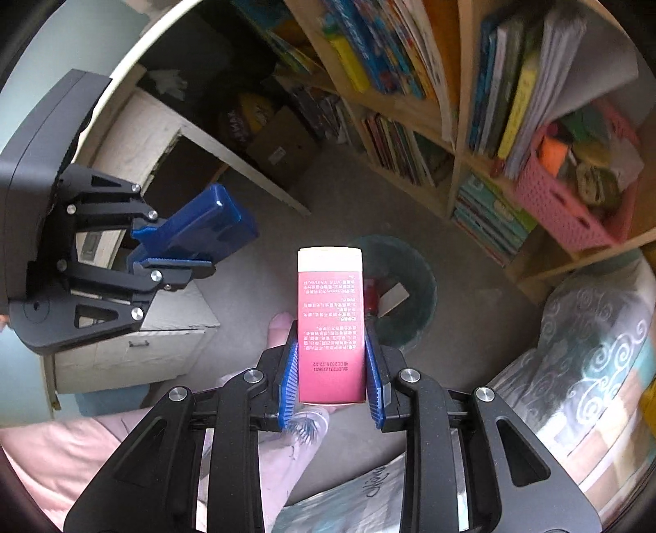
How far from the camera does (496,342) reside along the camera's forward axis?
23.60 inches

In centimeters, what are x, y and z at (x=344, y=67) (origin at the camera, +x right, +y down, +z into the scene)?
(2.7, -39.4, 38.1)

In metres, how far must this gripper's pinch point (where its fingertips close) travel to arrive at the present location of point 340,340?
0.031

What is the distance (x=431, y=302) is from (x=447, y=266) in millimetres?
290

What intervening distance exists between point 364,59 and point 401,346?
54.8 centimetres

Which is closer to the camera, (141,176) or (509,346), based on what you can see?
(141,176)

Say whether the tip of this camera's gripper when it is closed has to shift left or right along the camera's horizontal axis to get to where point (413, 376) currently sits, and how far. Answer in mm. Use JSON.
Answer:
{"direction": "right", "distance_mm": 26}

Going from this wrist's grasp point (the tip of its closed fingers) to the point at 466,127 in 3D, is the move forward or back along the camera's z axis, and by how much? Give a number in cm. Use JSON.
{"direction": "forward", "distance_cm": 15.5}

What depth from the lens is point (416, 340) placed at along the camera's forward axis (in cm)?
44.2

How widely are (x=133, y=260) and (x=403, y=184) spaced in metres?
0.771

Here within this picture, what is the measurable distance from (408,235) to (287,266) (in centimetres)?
41.8

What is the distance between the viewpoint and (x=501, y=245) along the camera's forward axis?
1.731 feet

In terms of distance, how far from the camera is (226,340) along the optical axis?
90.7 centimetres

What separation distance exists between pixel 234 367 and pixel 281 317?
0.310m

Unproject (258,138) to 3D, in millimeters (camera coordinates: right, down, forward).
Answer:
(-210, -373, 641)

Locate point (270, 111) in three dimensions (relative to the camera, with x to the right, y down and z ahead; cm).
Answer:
(-17.6, -45.0, 61.2)

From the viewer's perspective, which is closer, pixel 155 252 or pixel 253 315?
pixel 155 252

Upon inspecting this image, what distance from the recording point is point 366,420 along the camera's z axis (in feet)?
2.250

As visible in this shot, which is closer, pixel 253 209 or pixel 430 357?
pixel 430 357

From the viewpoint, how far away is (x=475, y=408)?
58 mm

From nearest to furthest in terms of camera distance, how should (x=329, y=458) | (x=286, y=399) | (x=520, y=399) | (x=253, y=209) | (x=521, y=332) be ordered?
(x=286, y=399)
(x=520, y=399)
(x=521, y=332)
(x=329, y=458)
(x=253, y=209)

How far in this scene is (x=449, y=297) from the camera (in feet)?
2.211

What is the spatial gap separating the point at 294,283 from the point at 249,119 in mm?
546

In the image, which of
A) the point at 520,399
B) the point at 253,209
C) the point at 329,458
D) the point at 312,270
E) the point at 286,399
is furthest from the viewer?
the point at 253,209

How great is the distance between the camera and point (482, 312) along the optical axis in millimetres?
631

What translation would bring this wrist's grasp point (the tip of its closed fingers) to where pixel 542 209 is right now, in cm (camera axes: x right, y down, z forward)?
(31.3, -12.3, 13.9)

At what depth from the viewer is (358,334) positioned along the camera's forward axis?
0.099 metres
